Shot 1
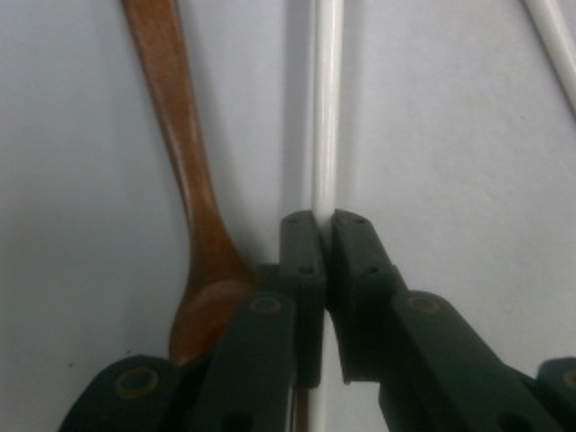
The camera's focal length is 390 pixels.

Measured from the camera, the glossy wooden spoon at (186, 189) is 10.7 cm away.
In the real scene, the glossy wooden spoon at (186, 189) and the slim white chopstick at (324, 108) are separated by 4.5 cm, point to point.
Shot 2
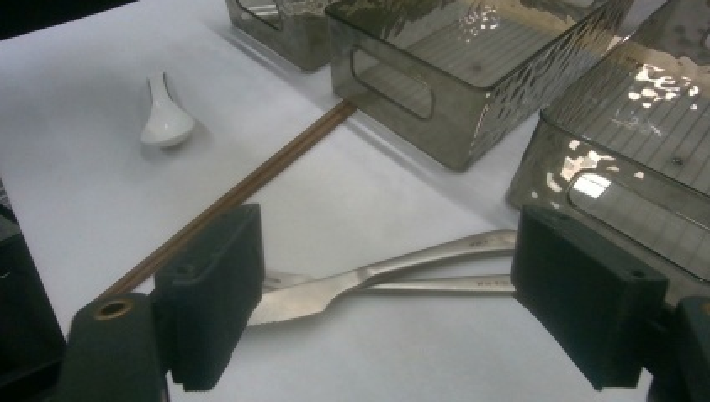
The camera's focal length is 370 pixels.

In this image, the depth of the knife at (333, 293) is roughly 20.8 cm.
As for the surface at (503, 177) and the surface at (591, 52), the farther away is the surface at (591, 52).
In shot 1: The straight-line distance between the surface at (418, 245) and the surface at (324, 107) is 5.4 cm.
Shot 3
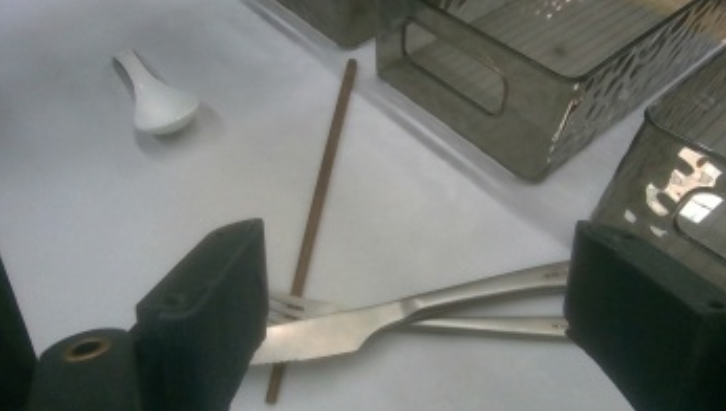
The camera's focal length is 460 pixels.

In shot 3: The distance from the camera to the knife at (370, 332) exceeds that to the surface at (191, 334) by 14.0 cm.
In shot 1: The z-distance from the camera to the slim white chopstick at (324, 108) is 11.1 cm.
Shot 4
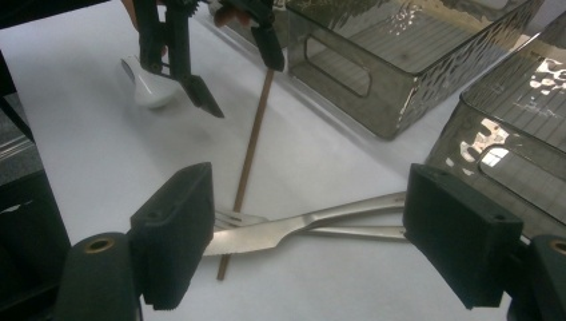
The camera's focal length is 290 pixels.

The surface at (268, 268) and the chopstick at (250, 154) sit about 10.5 cm from each other.
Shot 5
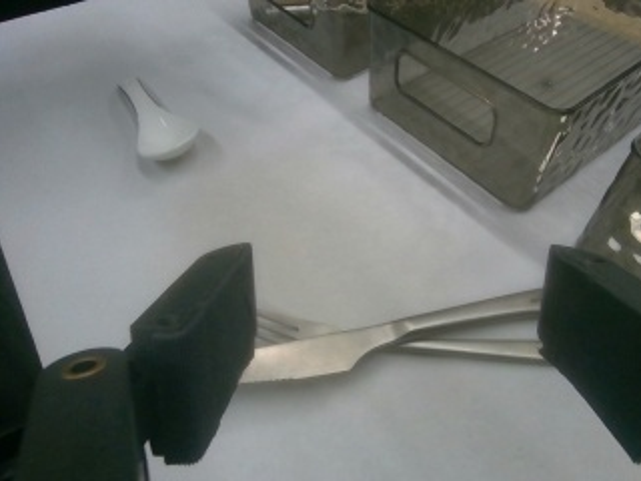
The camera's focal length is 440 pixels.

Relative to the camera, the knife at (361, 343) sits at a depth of 20.7 cm.
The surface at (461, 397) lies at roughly 20.0 cm from the camera.
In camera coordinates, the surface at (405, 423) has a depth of 19.6 cm.
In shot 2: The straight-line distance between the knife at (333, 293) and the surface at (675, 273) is 18.5 cm.
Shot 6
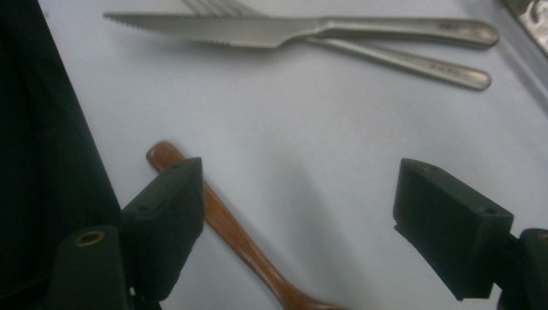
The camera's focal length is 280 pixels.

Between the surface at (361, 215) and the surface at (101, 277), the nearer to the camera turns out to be the surface at (101, 277).
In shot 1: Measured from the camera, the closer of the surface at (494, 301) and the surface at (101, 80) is the surface at (101, 80).
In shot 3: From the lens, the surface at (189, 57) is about 36.7 cm away.
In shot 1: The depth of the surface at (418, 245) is 12.6 cm.
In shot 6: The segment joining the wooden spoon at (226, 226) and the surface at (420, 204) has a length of 9.7 cm.
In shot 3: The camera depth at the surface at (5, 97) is 34.5 cm.
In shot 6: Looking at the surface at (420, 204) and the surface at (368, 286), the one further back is the surface at (368, 286).
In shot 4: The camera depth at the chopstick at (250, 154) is 26.9 cm.
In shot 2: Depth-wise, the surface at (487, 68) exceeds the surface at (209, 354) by 29.2 cm.
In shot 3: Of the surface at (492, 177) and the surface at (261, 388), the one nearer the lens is the surface at (261, 388).
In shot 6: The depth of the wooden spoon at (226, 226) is 14.9 cm.
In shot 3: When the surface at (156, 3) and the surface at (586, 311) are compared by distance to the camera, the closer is the surface at (586, 311).
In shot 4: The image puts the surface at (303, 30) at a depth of 27.8 cm.
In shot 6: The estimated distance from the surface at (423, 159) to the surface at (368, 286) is 7.7 cm.
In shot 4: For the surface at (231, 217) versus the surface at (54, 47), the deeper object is the surface at (54, 47).
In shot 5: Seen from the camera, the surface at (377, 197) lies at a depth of 28.1 cm.
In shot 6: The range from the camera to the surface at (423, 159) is 16.0 cm.
